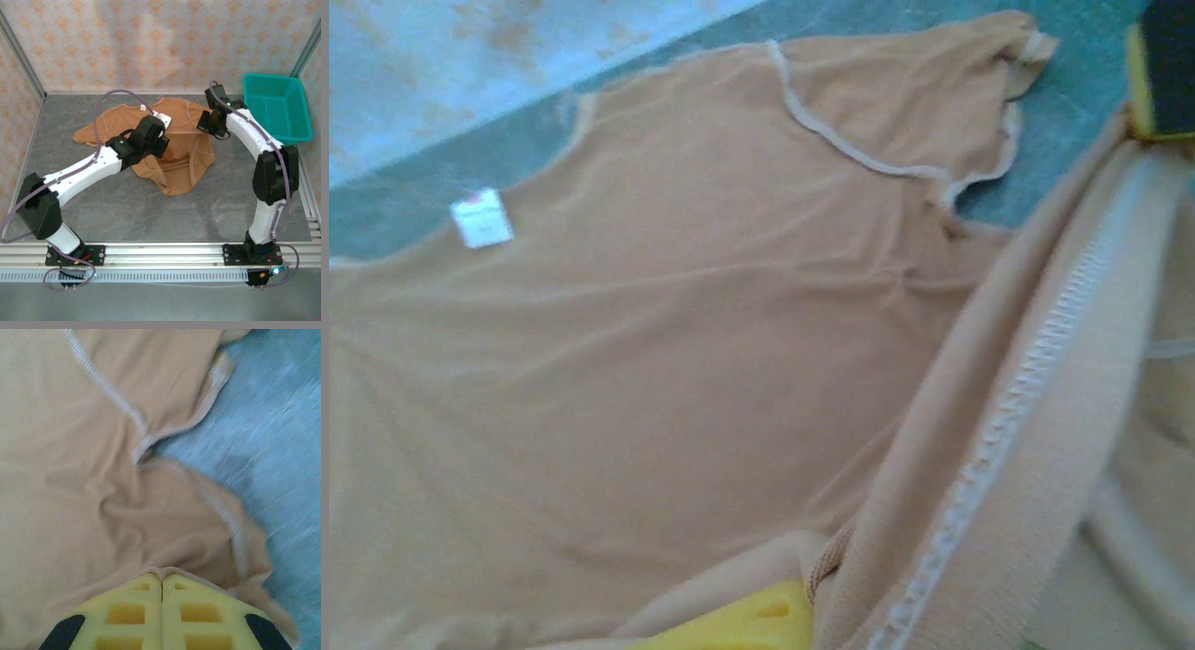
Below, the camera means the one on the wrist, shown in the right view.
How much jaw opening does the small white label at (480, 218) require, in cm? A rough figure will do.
~3 centimeters
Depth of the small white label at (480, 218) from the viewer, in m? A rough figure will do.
~0.37 meters
